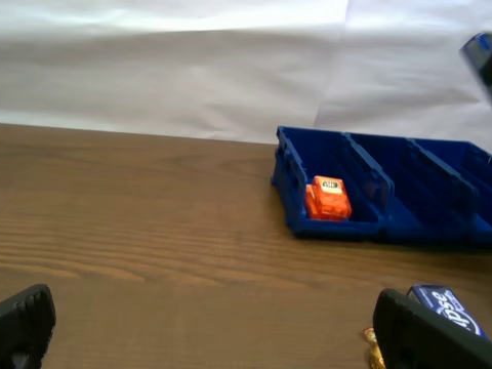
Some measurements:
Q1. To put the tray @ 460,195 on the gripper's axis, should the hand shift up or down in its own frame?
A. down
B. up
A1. A

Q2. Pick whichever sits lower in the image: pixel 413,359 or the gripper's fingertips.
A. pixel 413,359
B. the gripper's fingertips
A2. A

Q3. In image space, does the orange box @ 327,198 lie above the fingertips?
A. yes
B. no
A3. A

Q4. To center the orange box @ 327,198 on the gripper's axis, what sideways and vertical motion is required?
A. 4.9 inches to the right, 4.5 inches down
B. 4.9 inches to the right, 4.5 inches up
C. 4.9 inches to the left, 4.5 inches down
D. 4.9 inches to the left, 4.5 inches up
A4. A

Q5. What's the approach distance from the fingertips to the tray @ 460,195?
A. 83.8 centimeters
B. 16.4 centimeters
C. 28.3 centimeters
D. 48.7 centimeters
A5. C

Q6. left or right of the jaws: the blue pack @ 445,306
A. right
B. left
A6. A

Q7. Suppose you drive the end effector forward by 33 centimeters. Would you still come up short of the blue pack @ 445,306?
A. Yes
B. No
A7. B

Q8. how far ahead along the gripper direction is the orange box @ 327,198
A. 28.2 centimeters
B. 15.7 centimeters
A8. A

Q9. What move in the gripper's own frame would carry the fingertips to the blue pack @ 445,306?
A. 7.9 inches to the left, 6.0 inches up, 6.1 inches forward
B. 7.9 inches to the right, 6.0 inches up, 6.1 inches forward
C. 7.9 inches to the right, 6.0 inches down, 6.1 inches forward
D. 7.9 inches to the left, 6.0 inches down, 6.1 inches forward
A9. C

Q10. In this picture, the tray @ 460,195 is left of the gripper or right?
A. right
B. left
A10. A

